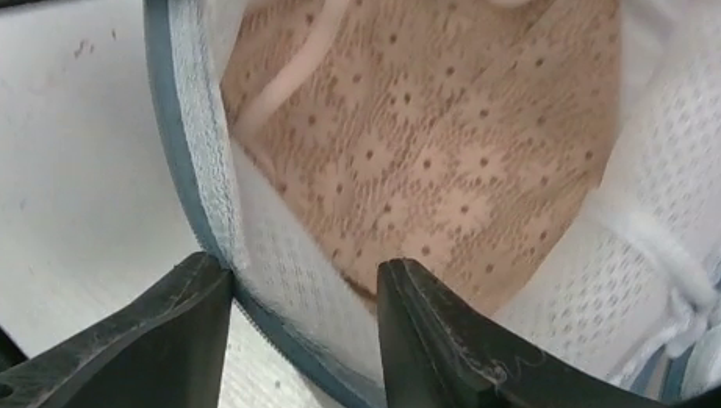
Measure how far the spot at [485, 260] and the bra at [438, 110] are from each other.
60 millimetres
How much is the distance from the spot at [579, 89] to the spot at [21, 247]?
232 millimetres
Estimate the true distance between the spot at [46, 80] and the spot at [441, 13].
171 millimetres
